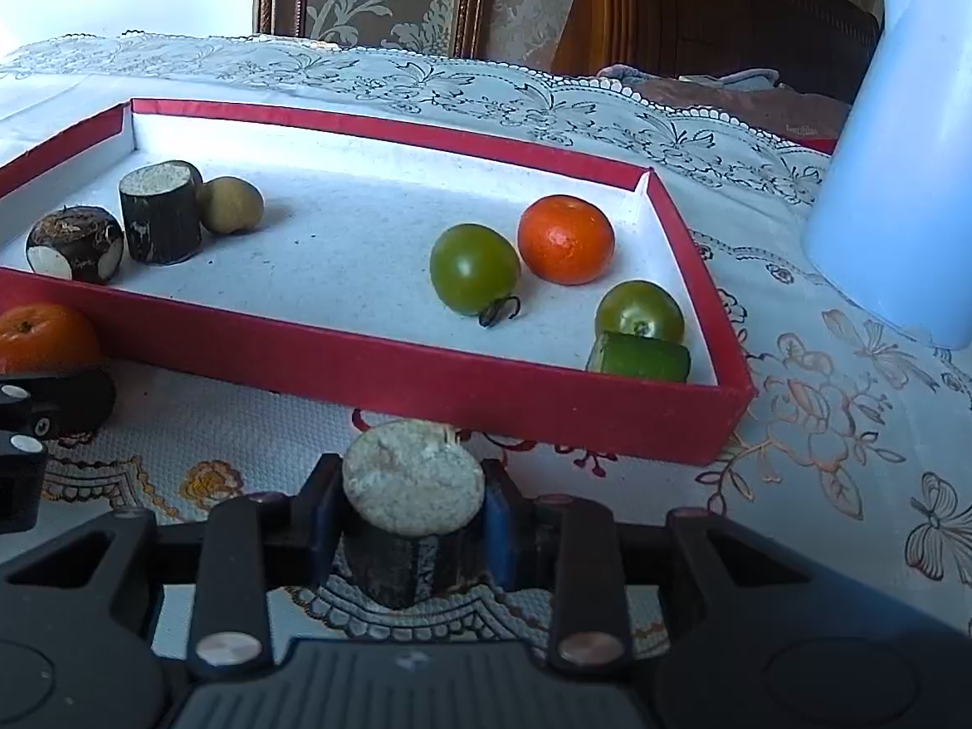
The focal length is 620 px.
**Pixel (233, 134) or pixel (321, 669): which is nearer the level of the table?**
Pixel (233, 134)

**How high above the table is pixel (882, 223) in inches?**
Around 1.9 in

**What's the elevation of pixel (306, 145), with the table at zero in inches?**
Around 0.6 in

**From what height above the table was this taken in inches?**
Around 5.5 in

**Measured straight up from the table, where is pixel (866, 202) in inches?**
Around 2.1 in

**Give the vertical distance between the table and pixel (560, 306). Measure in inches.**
Around 0.0 in

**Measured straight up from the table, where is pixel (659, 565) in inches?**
Around 2.6 in

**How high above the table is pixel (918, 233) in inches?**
Around 2.1 in

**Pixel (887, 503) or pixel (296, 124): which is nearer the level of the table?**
Pixel (887, 503)

